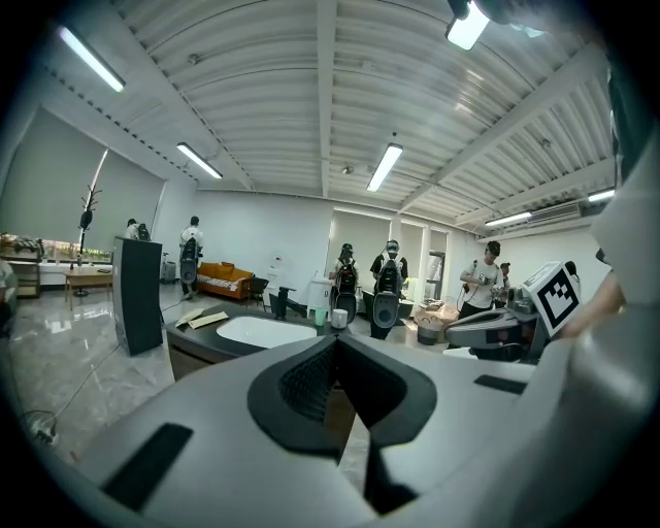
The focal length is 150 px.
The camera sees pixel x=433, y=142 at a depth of five feet.
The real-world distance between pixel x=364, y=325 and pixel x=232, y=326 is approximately nine feet.
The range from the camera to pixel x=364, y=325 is ten feet.
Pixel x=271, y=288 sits eleven feet from the camera.
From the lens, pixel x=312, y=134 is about six feet away.
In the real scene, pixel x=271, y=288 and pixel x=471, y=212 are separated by seventeen feet, point to point.
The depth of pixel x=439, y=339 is seven feet.
